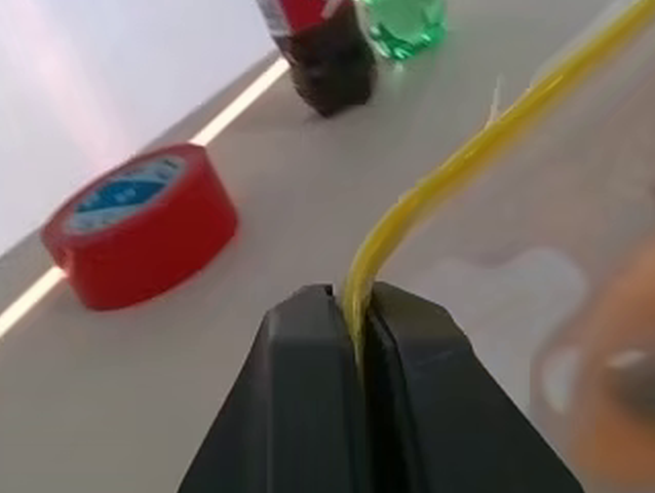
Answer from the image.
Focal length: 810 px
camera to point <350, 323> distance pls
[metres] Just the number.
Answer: 0.09
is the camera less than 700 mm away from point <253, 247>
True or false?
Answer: true
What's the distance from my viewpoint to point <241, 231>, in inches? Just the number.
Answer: 19
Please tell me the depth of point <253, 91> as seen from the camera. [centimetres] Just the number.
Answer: 69
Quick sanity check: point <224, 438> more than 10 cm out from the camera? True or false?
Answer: false
